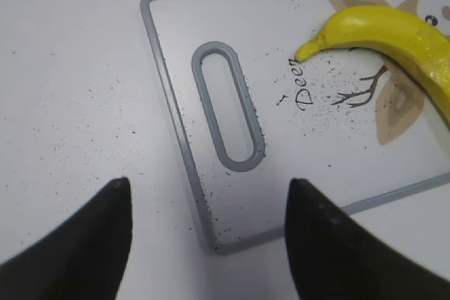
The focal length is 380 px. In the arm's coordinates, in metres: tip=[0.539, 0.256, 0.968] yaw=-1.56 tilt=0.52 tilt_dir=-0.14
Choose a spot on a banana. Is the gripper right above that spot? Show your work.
Banana: at (386, 30)
Where the gripper would land: (184, 181)
Offset right in the picture ≈ 0.152 m
Offset up in the picture ≈ 0.119 m
Picture right, in the arm's axes = (cos(yaw), sin(yaw)) = (cos(-1.56), sin(-1.56)) = (0.011, -1.000)
Picture up, in the arm's axes = (-sin(yaw), cos(yaw)) = (1.000, 0.011)
Move = offset right × picture right + offset up × picture up = 0.152 × (0.011, -1.000) + 0.119 × (1.000, 0.011) = (0.121, -0.151) m
Target = tip + move = (0.539, 0.256) + (0.121, -0.151) = (0.660, 0.105) m
Distance to move = √(0.121² + (-0.151)²) = 0.193 m
Lined up (within 0.02 m)? 0.193 ≥ 0.02, so no
